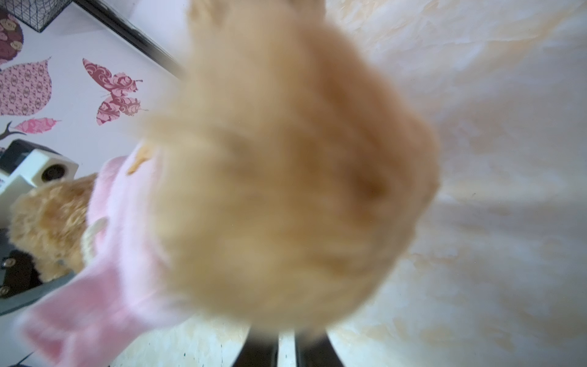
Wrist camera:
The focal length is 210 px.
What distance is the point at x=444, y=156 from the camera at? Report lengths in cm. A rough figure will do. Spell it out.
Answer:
fifteen centimetres
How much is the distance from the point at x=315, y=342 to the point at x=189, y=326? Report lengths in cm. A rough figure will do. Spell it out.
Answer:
twenty-eight centimetres
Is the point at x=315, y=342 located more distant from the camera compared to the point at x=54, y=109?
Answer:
no
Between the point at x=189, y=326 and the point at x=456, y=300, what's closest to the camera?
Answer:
the point at x=456, y=300
